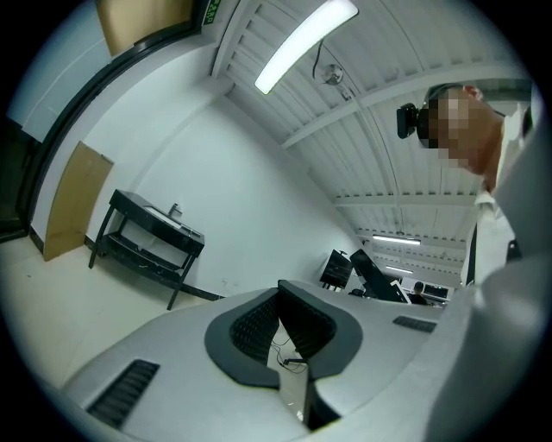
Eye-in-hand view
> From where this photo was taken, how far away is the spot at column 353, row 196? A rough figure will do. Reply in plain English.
Looking through the camera, the spot at column 353, row 196 is about 257 centimetres away.
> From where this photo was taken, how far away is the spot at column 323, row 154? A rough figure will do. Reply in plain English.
Looking through the camera, the spot at column 323, row 154 is about 204 centimetres away.
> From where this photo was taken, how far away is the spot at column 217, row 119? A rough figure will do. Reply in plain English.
Looking through the camera, the spot at column 217, row 119 is about 149 centimetres away.
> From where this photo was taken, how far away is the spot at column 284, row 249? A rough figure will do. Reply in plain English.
Looking through the camera, the spot at column 284, row 249 is about 222 centimetres away.
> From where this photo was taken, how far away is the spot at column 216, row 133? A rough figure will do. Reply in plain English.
Looking through the camera, the spot at column 216, row 133 is about 151 centimetres away.
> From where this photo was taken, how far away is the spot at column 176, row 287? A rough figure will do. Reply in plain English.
Looking through the camera, the spot at column 176, row 287 is about 99 centimetres away.
